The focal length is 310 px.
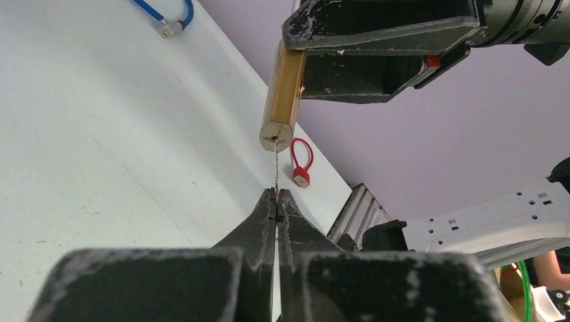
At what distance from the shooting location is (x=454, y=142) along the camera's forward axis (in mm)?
669

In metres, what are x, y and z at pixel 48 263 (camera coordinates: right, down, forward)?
(-0.215, 0.094, 0.280)

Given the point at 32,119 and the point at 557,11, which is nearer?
the point at 557,11

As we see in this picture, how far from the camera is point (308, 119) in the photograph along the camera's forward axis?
0.788 m

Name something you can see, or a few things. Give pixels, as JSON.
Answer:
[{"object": "thin silver key", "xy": [276, 166]}]

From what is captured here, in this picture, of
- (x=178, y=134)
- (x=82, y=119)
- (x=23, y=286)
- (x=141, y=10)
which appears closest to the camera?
(x=23, y=286)

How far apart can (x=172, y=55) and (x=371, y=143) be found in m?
0.475

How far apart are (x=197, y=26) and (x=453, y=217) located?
0.613 metres

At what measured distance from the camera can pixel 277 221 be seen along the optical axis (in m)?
0.103

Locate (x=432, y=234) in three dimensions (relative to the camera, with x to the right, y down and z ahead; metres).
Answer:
(0.199, 0.099, 0.423)

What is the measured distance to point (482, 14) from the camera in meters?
0.143

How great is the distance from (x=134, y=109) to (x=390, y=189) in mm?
593

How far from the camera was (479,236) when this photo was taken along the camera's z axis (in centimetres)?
39.2

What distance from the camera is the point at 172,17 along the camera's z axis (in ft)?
2.057

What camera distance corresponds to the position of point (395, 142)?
722 millimetres

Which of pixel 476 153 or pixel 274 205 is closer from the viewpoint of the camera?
pixel 274 205

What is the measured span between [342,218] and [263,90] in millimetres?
338

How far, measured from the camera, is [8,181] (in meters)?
0.292
